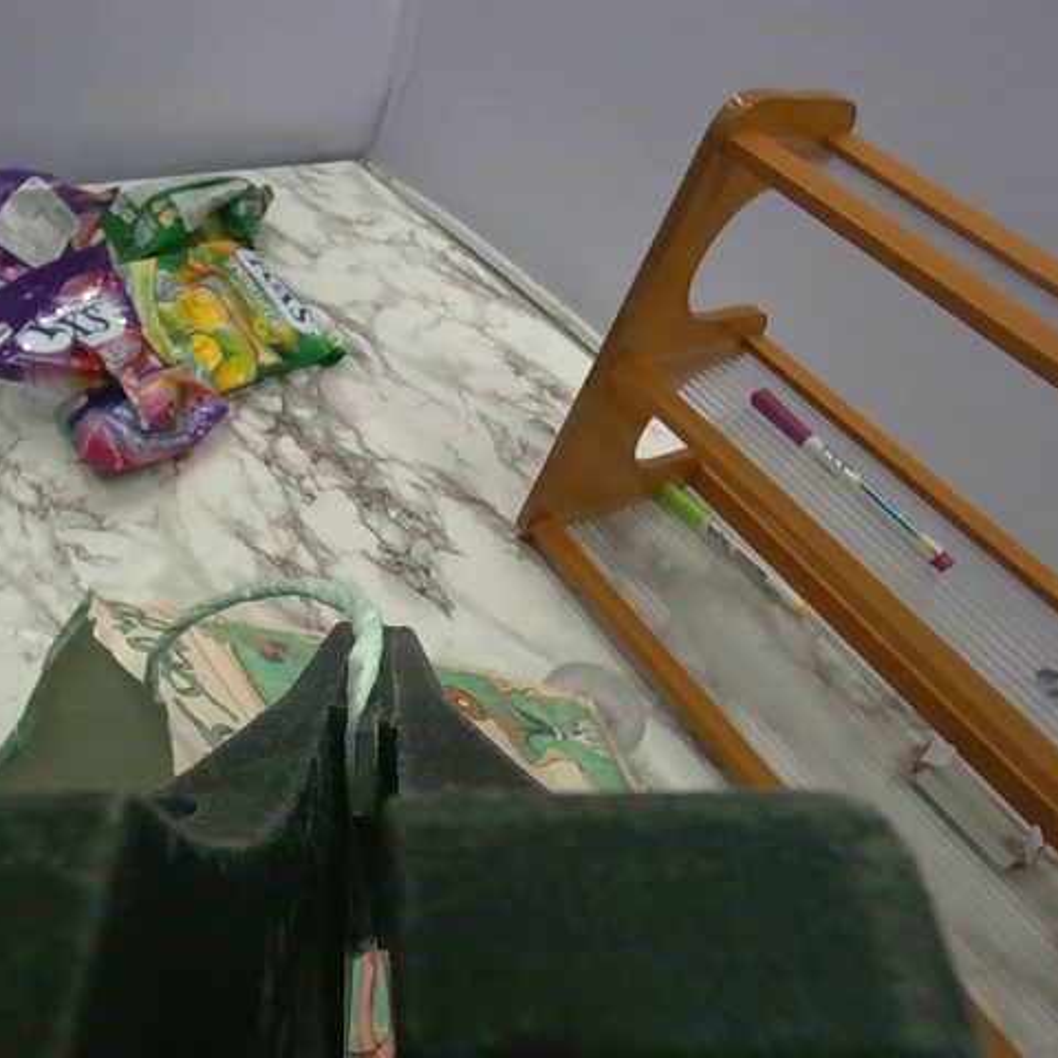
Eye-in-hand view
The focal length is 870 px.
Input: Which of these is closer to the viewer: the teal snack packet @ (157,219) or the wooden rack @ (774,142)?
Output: The wooden rack
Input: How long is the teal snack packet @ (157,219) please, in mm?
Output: 136 mm
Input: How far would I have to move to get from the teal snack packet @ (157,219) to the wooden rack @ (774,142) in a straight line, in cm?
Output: 46.3 cm
